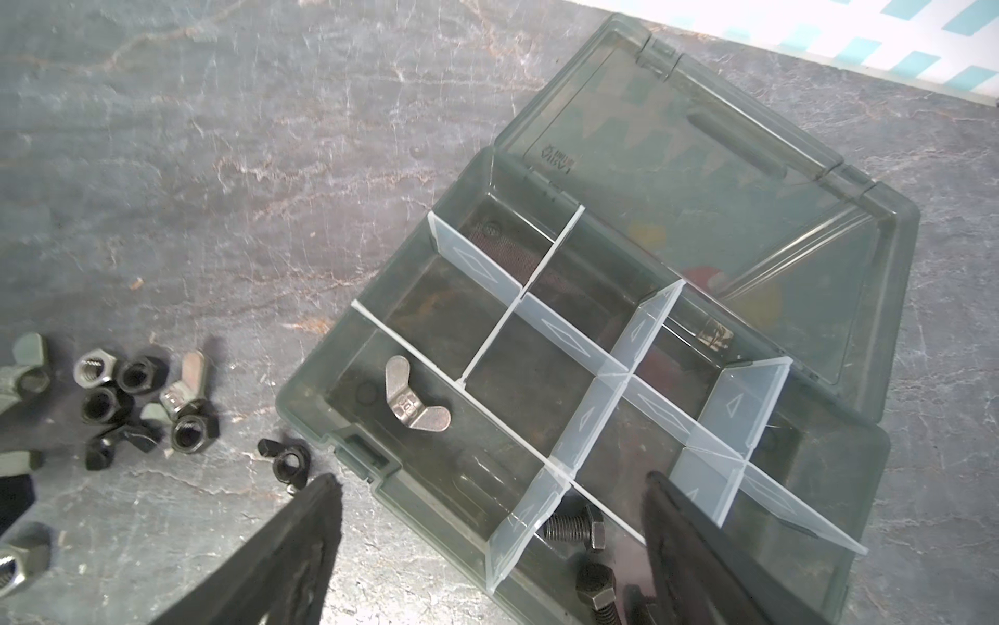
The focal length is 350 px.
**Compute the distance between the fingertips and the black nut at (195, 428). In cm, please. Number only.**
23.0

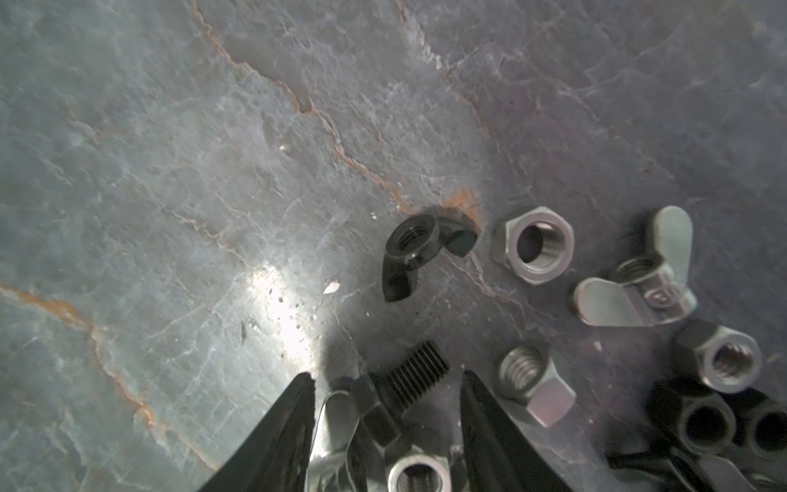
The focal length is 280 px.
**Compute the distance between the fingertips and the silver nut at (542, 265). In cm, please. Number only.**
7.1

